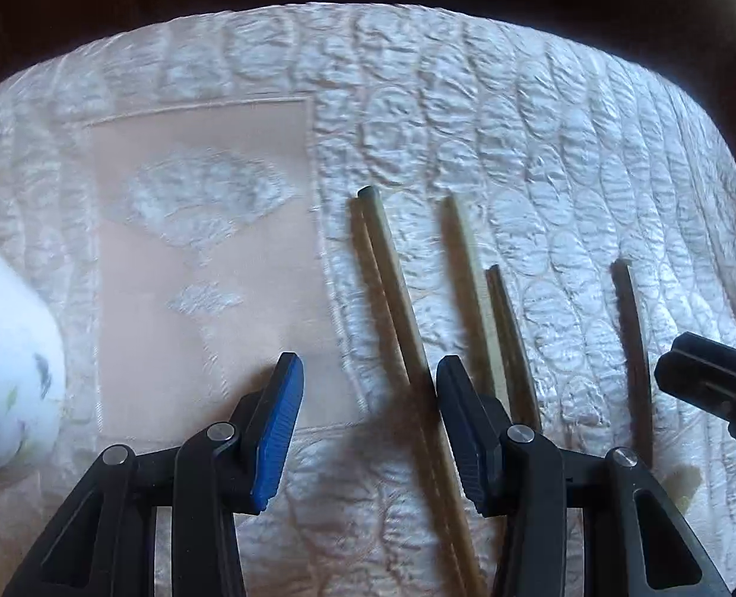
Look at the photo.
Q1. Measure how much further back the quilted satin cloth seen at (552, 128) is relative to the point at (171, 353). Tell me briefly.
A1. By about 43 mm.

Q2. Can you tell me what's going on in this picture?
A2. A black gripper with blue on one jaw hovers over several thin sticks lying on a shiny, quilted whitish cloth with a pinkish panel, with part of a white rounded object at the left edge.

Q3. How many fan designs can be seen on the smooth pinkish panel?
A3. Just one

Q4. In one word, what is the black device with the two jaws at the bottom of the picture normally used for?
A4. Gripping

